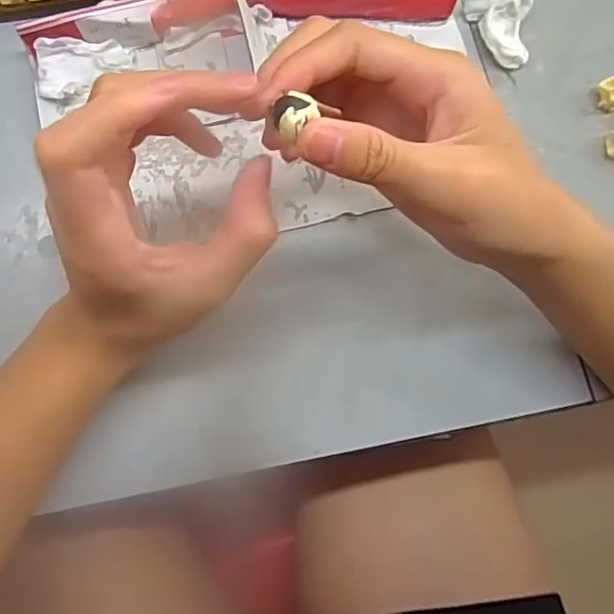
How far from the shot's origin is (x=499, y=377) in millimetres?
320

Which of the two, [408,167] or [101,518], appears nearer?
[408,167]

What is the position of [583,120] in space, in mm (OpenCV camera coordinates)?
(148, -105, 327)

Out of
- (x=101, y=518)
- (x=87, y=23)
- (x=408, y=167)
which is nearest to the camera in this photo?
(x=408, y=167)

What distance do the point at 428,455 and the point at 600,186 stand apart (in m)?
0.236

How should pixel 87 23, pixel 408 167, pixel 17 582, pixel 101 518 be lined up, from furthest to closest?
pixel 101 518
pixel 17 582
pixel 87 23
pixel 408 167

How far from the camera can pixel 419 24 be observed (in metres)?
0.314

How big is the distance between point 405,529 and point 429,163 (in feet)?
1.138

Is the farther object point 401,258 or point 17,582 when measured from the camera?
point 17,582

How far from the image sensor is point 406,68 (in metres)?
0.197

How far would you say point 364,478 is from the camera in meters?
0.485

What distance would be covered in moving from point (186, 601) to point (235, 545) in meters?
0.050

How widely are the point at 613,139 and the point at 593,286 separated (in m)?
0.119

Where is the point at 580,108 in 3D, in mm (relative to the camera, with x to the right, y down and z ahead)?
(146, -112, 327)

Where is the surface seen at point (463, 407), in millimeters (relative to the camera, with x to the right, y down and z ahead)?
(73, 44, 318)

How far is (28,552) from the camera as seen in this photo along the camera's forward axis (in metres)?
0.392

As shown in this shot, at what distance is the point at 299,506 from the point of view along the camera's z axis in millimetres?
492

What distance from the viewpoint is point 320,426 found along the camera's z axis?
30.5 cm

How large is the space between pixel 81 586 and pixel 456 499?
26.7 centimetres

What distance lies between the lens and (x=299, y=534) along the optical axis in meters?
0.488

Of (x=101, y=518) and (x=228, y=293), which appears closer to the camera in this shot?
(x=228, y=293)

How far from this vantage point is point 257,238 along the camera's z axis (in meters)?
0.199

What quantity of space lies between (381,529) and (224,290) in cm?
32.5
